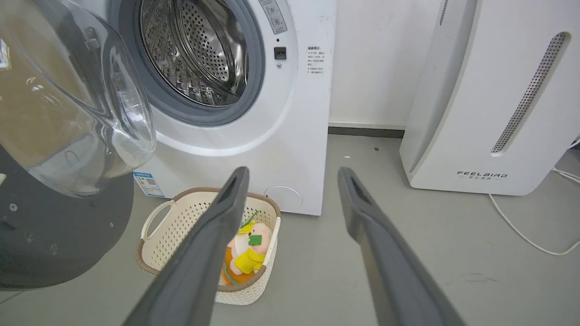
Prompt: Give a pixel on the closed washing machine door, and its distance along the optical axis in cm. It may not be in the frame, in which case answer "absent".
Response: absent

